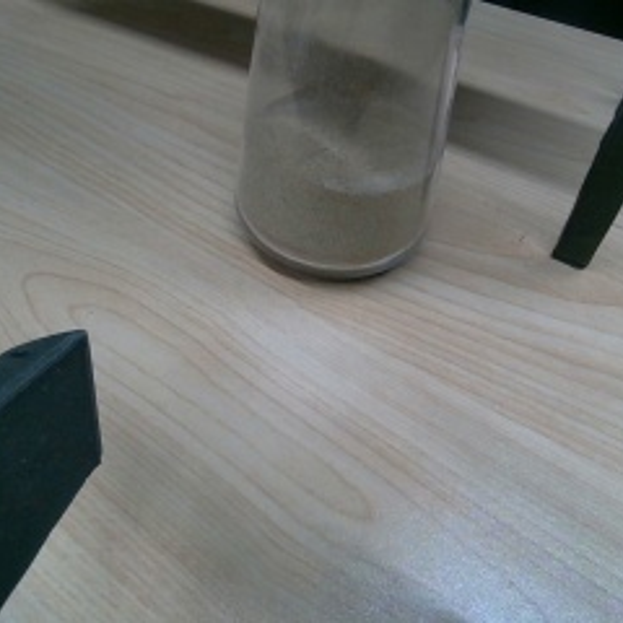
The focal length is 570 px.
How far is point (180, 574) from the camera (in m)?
0.099
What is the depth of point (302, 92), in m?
0.129
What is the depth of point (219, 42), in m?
0.268
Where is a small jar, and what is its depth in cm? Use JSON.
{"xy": [349, 144], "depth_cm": 13.1}
